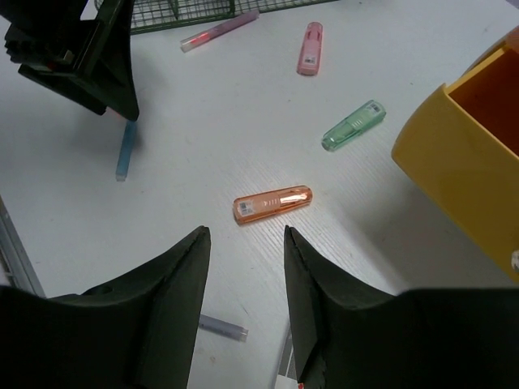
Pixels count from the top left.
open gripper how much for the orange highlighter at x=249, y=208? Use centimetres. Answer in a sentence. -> The estimated width of the orange highlighter at x=249, y=208 is 2.5 cm.
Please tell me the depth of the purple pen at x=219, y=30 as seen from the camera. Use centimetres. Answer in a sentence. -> In this image, the depth of the purple pen at x=219, y=30 is roughly 43.0 cm.
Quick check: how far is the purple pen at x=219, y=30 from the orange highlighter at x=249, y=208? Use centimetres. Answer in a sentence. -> Measured in 3D, the distance from the purple pen at x=219, y=30 to the orange highlighter at x=249, y=208 is 26.3 cm.
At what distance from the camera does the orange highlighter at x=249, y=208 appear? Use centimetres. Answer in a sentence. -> Measured from the camera, the orange highlighter at x=249, y=208 is 33.1 cm away.
